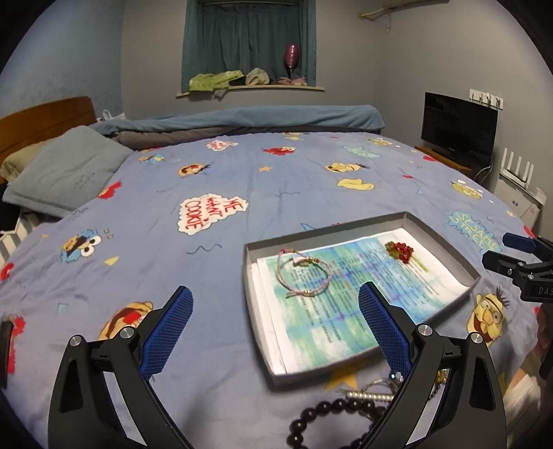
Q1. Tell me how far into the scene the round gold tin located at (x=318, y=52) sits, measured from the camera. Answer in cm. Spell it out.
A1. Not visible

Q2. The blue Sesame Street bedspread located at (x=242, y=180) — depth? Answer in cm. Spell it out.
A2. Fifty-seven centimetres

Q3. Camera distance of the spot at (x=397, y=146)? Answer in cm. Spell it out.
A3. Ninety-one centimetres

